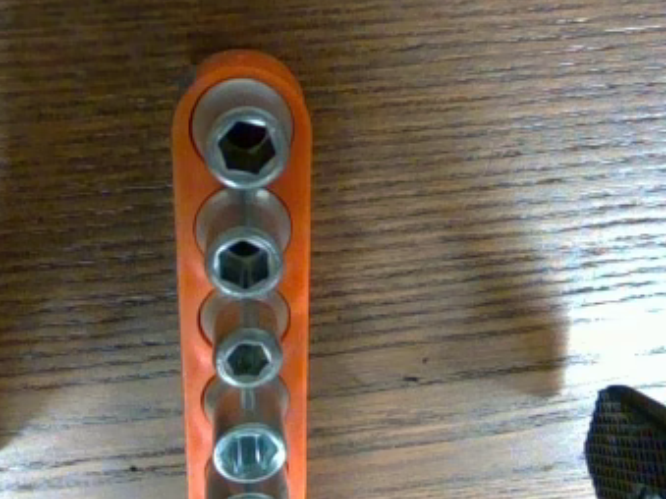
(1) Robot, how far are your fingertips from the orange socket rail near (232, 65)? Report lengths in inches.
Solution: The gap is 2.1 in.
